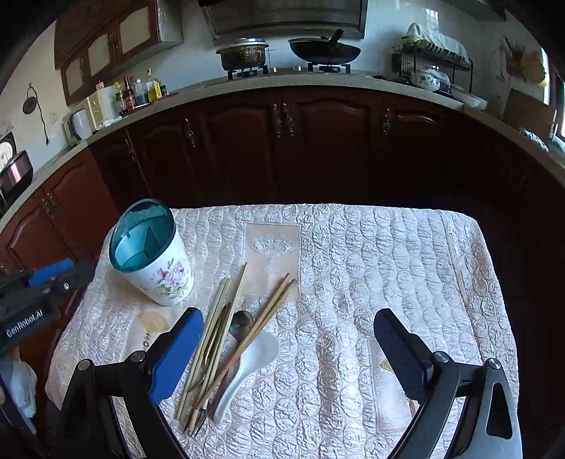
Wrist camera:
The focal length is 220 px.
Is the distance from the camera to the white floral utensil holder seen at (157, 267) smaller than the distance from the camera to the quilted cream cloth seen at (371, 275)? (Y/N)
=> Y.
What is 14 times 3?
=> 42
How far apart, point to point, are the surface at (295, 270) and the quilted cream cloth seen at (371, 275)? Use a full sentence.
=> From the surface at (295, 270) to the quilted cream cloth seen at (371, 275) it is 0.12 m.
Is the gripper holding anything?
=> No, nothing
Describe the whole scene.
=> A table with a quilted, pale cloth stands in a kitchen with dark wooden cabinets. On the cloth are a tipped white container with a flower design, a bundle of chopsticks and some spoons. Behind it, a pot and a pan sit on the stove, and black and blue robot grippers reach in from the edges.
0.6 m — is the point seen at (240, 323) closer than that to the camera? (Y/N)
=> Y.
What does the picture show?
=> Robot grippers are over a kitchen table where chopsticks and spoons lie beside a flower-patterned container.
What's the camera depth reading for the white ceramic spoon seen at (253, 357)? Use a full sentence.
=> The camera depth at the white ceramic spoon seen at (253, 357) is 0.26 m.
